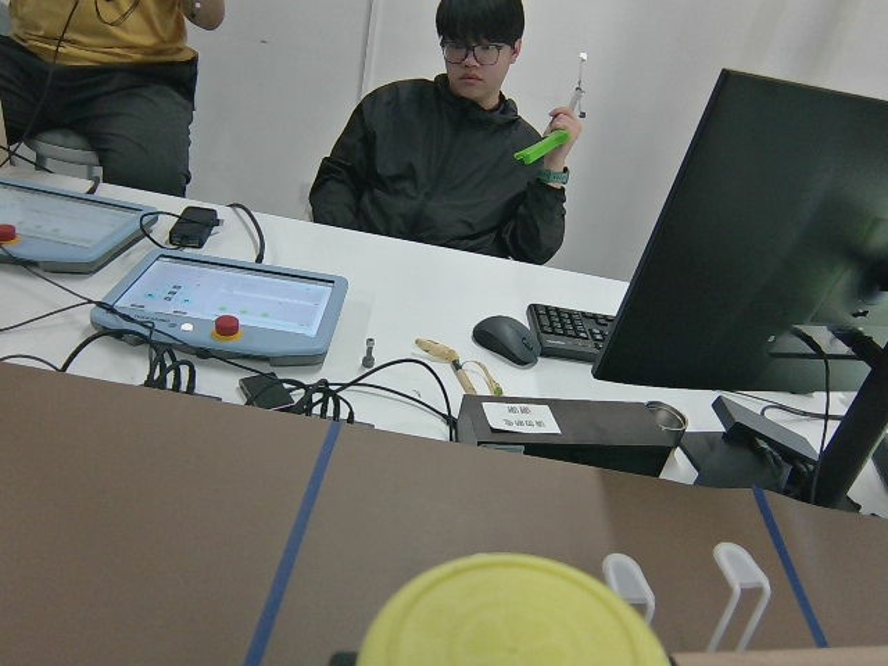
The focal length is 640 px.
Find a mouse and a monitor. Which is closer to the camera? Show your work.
Mouse: pixel (501, 333), depth ≈ 93.5 cm
Monitor: pixel (766, 250), depth ≈ 60.0 cm
Compare the depths: 60.0 < 93.5
Closer: monitor
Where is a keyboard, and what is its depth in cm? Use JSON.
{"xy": [569, 333], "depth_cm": 99.2}
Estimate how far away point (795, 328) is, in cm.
66.7
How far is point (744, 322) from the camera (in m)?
0.649
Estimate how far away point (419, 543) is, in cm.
48.6
